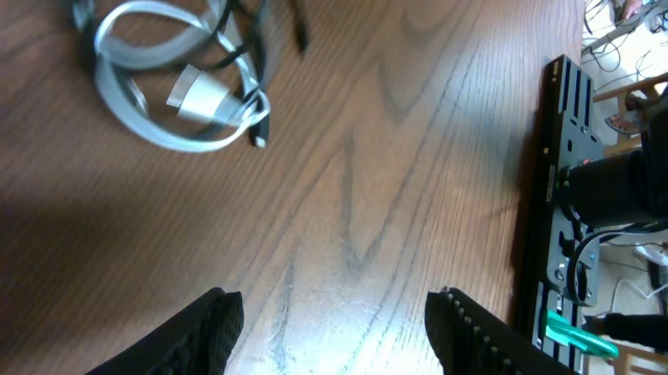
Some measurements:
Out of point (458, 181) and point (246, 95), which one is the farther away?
point (458, 181)
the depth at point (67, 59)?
19.9 cm
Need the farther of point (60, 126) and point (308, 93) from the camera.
point (308, 93)
